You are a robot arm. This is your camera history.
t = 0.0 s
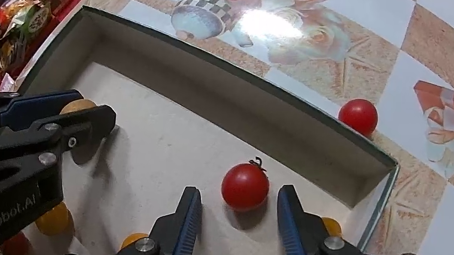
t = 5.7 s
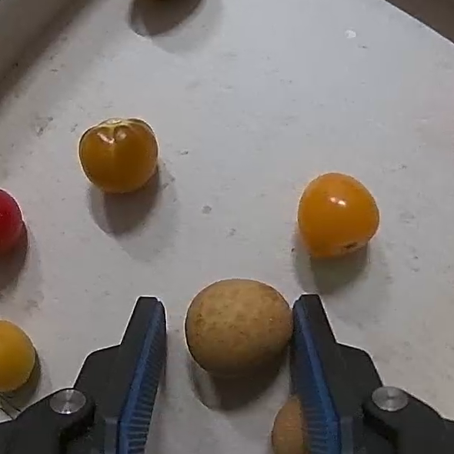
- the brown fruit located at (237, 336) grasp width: 1.0 in
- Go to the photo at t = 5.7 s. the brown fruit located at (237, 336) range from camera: 4.2 in
